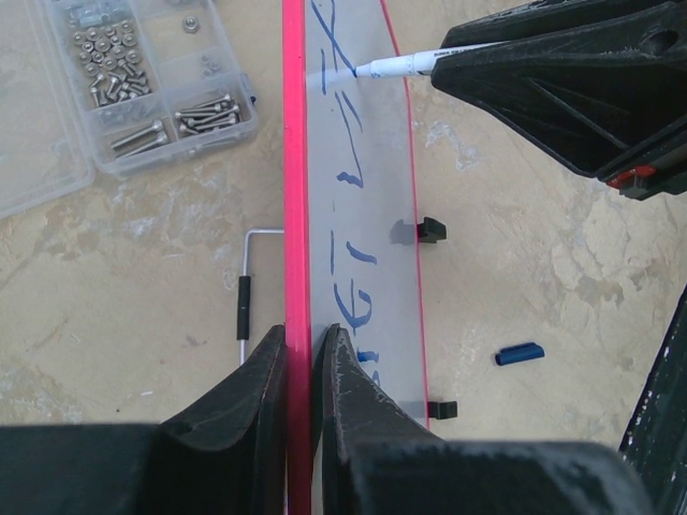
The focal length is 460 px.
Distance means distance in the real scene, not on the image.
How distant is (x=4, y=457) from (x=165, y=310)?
0.369 m

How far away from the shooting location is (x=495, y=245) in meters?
0.428

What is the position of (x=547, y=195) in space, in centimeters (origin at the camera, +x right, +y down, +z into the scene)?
(19.6, -5.9, 44.5)

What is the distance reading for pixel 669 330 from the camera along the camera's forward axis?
0.436 metres

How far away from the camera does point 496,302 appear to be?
41.9 cm

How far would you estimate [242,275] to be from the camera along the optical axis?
15.18 inches

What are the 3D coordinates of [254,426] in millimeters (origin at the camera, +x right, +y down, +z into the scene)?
(-14, 27, 74)

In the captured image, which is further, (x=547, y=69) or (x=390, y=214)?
(x=390, y=214)

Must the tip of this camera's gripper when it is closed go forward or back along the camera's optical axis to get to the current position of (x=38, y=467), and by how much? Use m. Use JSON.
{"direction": "back", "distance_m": 0.117}

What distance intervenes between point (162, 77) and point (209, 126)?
6.7 centimetres

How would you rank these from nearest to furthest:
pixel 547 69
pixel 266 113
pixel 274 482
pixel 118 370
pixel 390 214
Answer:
pixel 274 482, pixel 547 69, pixel 390 214, pixel 118 370, pixel 266 113

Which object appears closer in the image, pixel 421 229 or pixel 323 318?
pixel 323 318

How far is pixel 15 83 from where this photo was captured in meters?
0.394

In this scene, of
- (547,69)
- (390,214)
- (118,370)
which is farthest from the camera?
(118,370)

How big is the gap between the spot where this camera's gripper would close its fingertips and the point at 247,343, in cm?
24.7

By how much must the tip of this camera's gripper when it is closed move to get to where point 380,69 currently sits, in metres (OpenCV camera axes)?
(0.027, -0.110, 0.060)

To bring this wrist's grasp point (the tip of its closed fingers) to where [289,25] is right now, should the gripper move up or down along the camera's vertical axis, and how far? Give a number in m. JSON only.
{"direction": "up", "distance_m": 0.097}

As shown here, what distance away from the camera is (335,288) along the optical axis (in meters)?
0.156

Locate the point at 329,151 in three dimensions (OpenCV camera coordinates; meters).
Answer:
(-0.005, -0.036, 0.159)

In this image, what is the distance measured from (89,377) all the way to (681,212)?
1.859 ft

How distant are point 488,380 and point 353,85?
0.297 metres

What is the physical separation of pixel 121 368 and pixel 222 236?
134mm

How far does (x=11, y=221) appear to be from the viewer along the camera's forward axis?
0.373 meters

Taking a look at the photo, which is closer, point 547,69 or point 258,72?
point 547,69

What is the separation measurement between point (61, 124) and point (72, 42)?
0.077 m

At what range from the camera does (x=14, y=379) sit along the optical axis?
1.157 feet

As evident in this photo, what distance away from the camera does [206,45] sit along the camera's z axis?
422 millimetres
